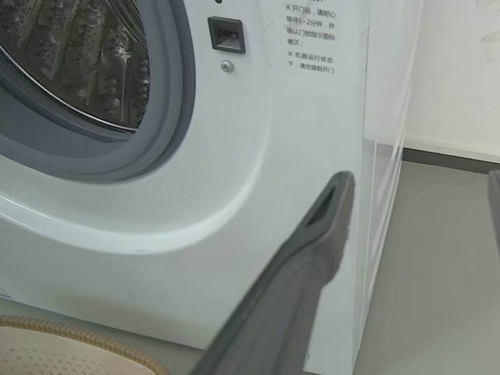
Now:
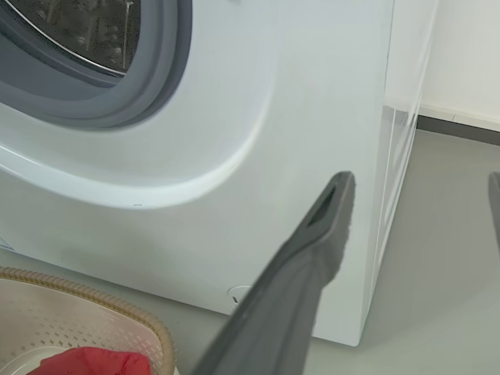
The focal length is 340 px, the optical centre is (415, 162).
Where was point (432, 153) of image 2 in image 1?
[418, 184]
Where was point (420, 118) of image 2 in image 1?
[405, 150]
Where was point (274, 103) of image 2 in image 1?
[268, 158]
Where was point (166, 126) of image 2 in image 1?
[169, 178]
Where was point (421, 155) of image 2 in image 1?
[408, 187]
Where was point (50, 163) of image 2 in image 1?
[56, 214]
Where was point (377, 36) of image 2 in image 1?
[354, 103]
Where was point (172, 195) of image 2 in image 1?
[173, 240]
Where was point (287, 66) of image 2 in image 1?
[279, 128]
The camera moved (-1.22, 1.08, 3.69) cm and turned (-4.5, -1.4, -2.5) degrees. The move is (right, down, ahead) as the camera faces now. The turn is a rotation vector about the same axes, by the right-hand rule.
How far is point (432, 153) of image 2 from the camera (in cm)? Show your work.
Match in image 1: (418, 184)
Lens distortion: small
With the camera's turn undone = (418, 184) rotated by (4.5, 1.4, 2.5) degrees = (426, 158)
Disparity in x = 426 - 432 = -6 px, too small to triangulate
Depth by eye ≈ 87.5 cm
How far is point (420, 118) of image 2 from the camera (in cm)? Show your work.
Match in image 1: (405, 150)
Lens distortion: small
With the camera's turn undone = (405, 150) rotated by (4.5, 1.4, 2.5) degrees = (414, 123)
Disparity in x = 414 - 420 = -6 px, too small to triangulate
Depth by eye ≈ 92.1 cm
